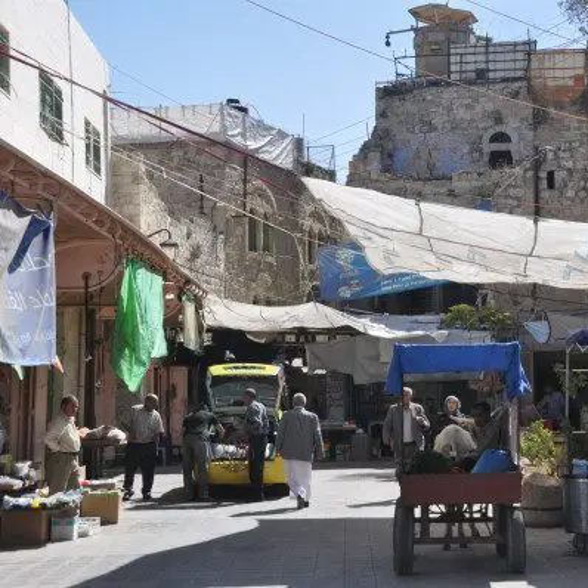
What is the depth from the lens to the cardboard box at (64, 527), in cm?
1284.4
